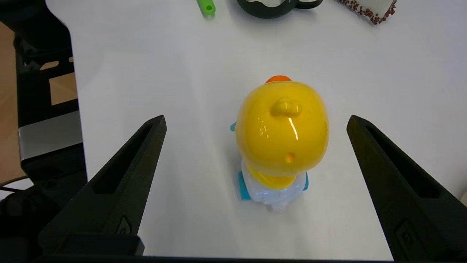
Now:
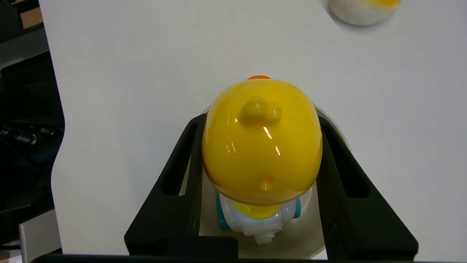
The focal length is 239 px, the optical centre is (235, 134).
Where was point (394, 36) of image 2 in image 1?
out of view
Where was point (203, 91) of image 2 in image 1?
out of view
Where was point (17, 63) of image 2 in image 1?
[51, 151]
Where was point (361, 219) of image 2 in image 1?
on the gripper
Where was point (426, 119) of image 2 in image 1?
out of view
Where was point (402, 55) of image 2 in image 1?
out of view
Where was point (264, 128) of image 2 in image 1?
moved
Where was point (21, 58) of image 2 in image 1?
[56, 145]
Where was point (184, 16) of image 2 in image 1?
hidden
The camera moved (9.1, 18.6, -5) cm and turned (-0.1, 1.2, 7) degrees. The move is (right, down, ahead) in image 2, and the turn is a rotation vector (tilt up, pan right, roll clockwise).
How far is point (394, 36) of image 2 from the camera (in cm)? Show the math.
In image 1: out of view, so can't triangulate
Depth ≈ 27.7 cm
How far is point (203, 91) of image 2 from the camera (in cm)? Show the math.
In image 1: out of view, so can't triangulate
Depth ≈ 25.1 cm
